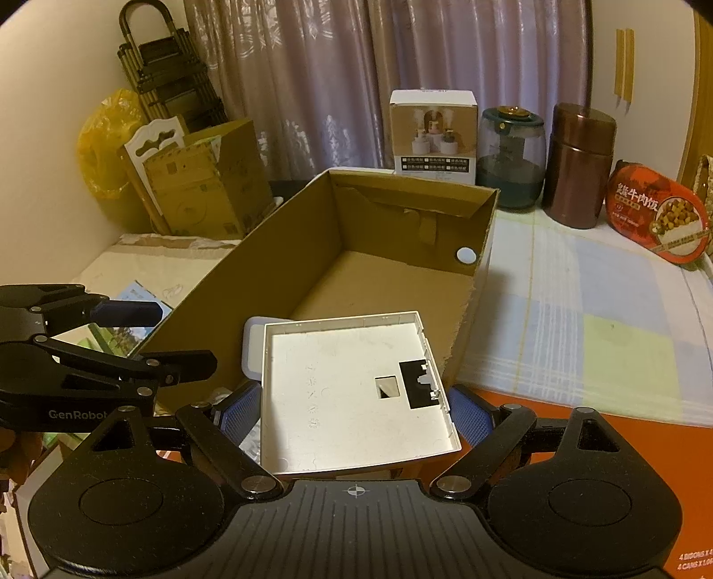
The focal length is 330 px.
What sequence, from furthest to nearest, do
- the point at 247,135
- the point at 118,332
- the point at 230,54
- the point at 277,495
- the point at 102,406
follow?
the point at 230,54
the point at 247,135
the point at 118,332
the point at 102,406
the point at 277,495

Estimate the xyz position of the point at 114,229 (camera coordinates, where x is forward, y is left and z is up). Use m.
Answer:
(1.291, 1.183, 0.390)

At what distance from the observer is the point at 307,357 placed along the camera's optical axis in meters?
0.157

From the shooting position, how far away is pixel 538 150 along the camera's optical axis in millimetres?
429

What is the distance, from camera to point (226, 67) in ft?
4.418

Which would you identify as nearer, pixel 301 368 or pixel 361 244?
pixel 301 368

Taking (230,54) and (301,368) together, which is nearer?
(301,368)

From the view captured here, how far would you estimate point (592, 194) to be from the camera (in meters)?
0.416

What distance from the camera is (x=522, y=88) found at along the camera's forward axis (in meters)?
0.966

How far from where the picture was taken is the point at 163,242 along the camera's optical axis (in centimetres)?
118.1

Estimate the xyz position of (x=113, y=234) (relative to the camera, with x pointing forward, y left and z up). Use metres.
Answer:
(1.296, 1.186, 0.364)

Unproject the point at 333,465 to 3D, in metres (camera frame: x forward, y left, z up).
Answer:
(0.121, 0.009, -0.062)

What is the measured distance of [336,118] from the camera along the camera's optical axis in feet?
4.647

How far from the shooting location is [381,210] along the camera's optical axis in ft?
1.317

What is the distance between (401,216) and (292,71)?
1.387 metres

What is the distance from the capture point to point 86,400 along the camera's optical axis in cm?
9.2

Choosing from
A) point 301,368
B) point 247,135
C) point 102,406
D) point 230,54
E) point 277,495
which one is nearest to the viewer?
point 277,495

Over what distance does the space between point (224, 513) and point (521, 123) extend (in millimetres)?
549

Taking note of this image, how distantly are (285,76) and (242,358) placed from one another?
1.526 m

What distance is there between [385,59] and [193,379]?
1371 millimetres

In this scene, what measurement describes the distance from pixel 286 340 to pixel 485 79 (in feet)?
4.498

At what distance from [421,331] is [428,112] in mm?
403
